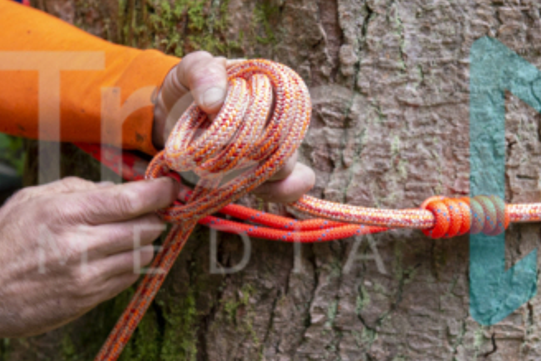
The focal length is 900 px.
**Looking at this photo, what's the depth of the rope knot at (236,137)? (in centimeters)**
56.7

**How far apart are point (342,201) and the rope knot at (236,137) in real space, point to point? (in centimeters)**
11.8

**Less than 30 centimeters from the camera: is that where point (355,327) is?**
no

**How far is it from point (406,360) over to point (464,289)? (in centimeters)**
6.7

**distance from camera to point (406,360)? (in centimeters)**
65.9

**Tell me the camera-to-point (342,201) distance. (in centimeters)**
65.3

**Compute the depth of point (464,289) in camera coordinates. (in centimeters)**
65.9

